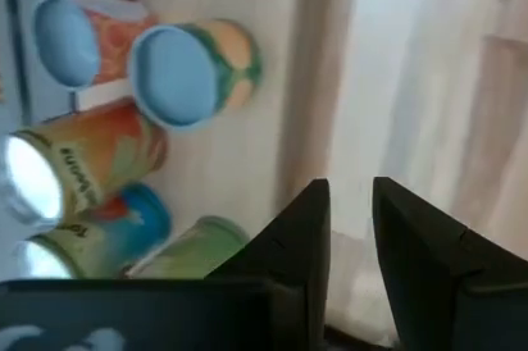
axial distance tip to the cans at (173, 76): 15.5 centimetres.
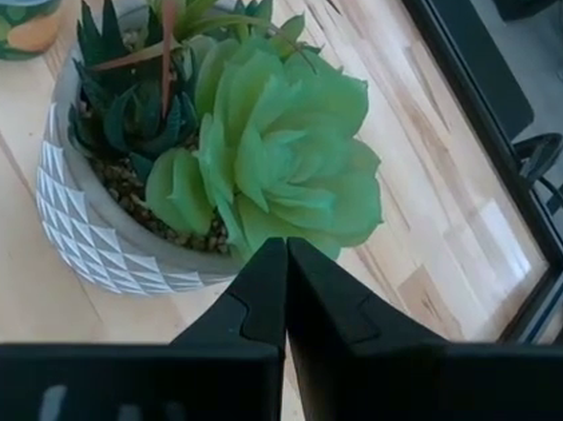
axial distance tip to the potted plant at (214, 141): 4.2 centimetres.
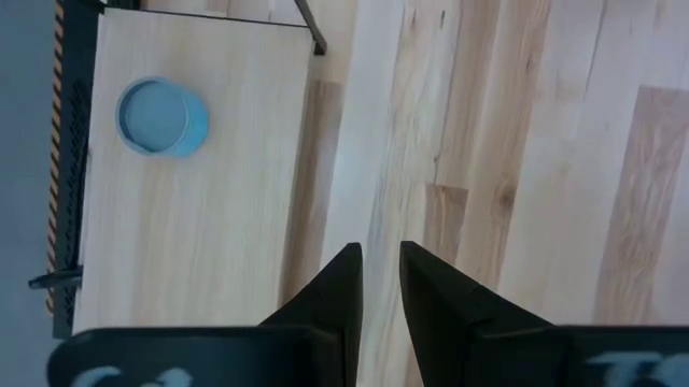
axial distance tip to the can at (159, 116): 19.8 centimetres.
